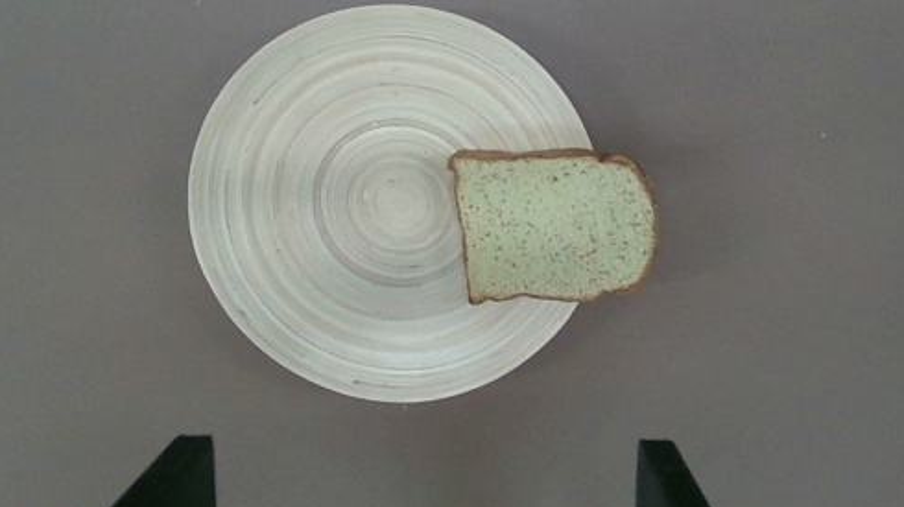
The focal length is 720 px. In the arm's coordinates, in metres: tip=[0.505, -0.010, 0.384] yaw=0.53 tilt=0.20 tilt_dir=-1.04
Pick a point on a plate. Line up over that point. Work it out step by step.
Plate: pixel (323, 211)
Spot straight below the gripper: (459, 123)
Error right in the picture ≈ -0.103 m
Error up in the picture ≈ -0.066 m
Picture right, in the arm's axes = (cos(yaw), sin(yaw)) = (cos(0.53), sin(0.53)) = (0.863, 0.506)
Picture up, in the arm's axes = (-sin(yaw), cos(yaw)) = (-0.506, 0.863)
Move = error right × picture right + error up × picture up = -0.103 × (0.863, 0.506) + (-0.066) × (-0.506, 0.863) = (-0.055, -0.109) m
Goal = tip + move = (0.505, -0.010) + (-0.055, -0.109) = (0.450, -0.119) m
Distance to move = √((-0.055)² + (-0.109)²) = 0.122 m
Lined up already (within 0.02 m)? 0.122 ≥ 0.02, so no
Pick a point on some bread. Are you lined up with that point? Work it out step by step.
Bread: pixel (556, 222)
Spot straight below the gripper: (459, 123)
Error right in the picture ≈ 0.067 m
Error up in the picture ≈ -0.064 m
Picture right, in the arm's axes = (cos(yaw), sin(yaw)) = (cos(0.53), sin(0.53)) = (0.863, 0.506)
Picture up, in the arm's axes = (-sin(yaw), cos(yaw)) = (-0.506, 0.863)
Move = error right × picture right + error up × picture up = 0.067 × (0.863, 0.506) + (-0.064) × (-0.506, 0.863) = (0.090, -0.021) m
Goal = tip + move = (0.505, -0.010) + (0.090, -0.021) = (0.595, -0.031) m
Distance to move = √(0.090² + (-0.021)²) = 0.092 m
Lined up (within 0.02 m)? 0.092 ≥ 0.02, so no
